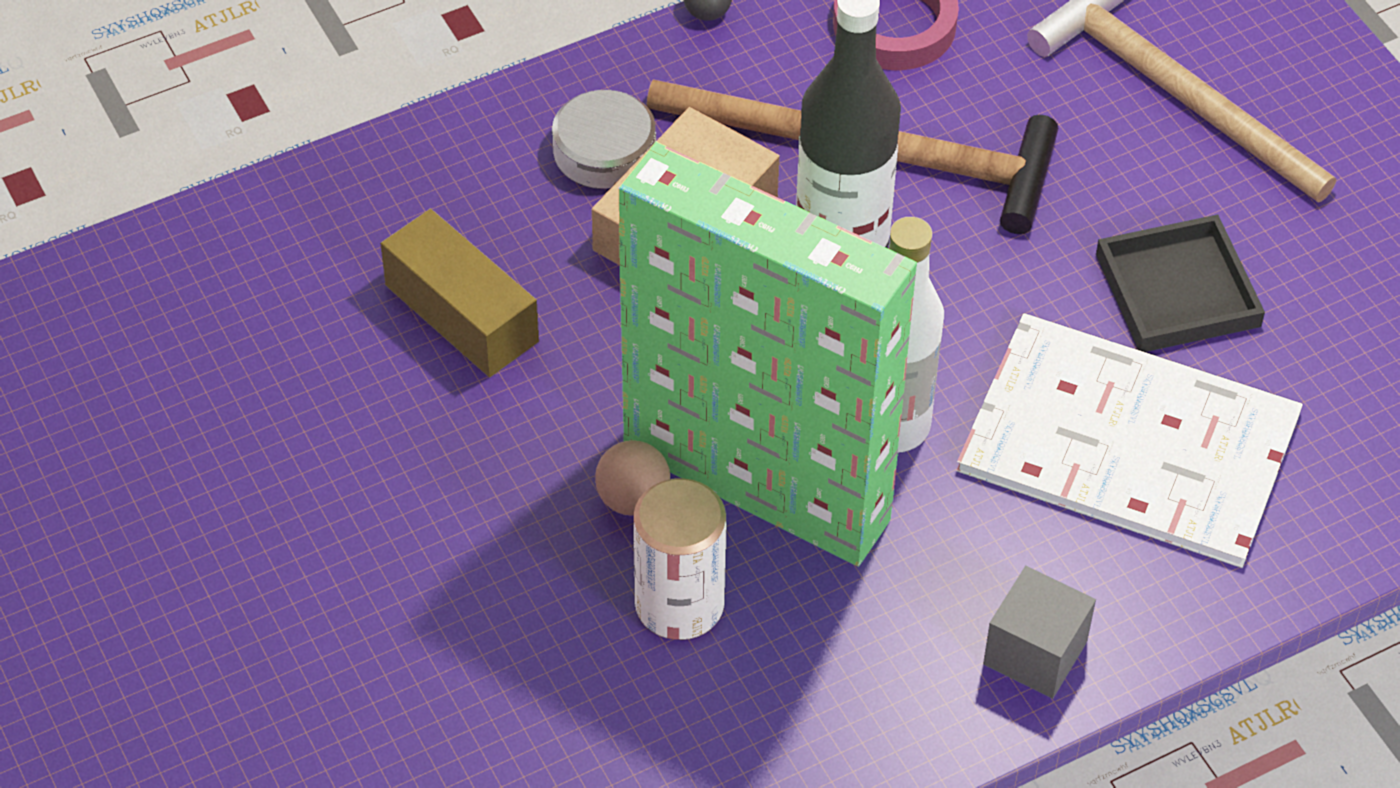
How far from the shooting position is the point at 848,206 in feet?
7.781

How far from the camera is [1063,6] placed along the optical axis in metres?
2.624

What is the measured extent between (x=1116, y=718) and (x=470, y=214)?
68.2 cm

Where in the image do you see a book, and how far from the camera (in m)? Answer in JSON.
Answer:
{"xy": [1131, 439], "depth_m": 2.366}

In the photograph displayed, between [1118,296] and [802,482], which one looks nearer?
[802,482]

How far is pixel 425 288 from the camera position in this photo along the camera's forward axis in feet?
7.891

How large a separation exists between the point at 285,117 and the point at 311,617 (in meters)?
1.315

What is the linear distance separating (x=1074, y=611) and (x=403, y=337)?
0.587 meters

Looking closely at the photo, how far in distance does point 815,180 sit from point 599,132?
23.7 cm

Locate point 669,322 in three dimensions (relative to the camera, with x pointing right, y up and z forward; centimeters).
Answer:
(-2.2, 5.1, 220.7)

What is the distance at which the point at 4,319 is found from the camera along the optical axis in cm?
244.3

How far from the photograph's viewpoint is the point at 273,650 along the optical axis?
7.421 ft

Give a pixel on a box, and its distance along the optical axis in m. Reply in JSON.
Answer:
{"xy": [460, 292], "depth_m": 2.392}

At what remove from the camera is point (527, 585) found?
7.537ft

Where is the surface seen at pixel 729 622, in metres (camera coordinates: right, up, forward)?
(0.022, -0.170, 2.279)

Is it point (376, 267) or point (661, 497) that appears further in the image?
point (376, 267)

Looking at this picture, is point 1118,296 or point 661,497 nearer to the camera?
point 661,497

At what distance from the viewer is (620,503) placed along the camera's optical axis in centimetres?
230.2

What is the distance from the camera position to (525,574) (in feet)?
7.556
